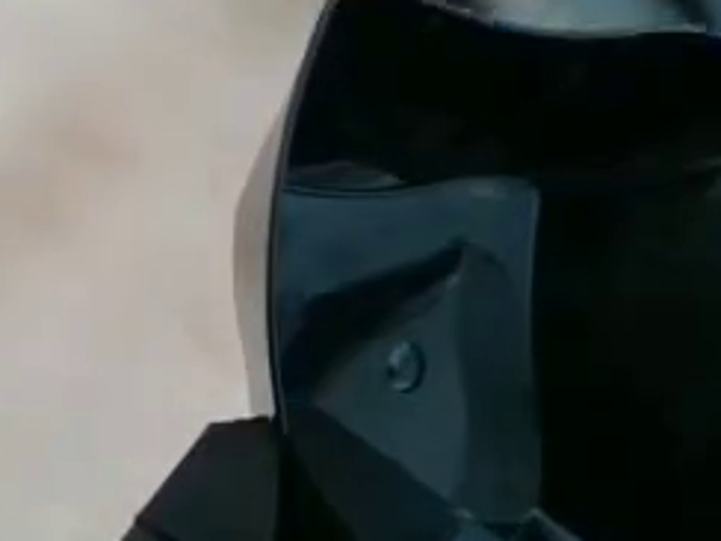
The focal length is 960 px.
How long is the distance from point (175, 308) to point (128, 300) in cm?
2.6

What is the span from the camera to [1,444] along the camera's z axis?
0.320 meters

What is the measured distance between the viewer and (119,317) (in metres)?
0.373

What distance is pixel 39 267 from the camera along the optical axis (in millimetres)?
345

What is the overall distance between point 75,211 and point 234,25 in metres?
0.142

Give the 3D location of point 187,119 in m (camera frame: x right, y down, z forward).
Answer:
(-0.078, -0.067, 0.421)

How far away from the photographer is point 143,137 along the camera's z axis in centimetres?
39.8

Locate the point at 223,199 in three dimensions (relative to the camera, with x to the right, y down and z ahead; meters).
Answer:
(-0.063, -0.032, 0.431)

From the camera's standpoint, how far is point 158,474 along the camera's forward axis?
1.235 ft

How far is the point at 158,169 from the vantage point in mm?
401

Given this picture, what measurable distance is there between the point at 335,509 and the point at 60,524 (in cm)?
28.9

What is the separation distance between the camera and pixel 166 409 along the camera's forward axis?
38.6cm

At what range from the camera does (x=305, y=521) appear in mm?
85

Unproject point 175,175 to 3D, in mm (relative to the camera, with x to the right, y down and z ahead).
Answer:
(-81, -41, 409)

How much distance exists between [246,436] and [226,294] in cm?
33.3

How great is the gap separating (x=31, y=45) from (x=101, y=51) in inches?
1.43

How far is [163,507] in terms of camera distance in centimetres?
7.7
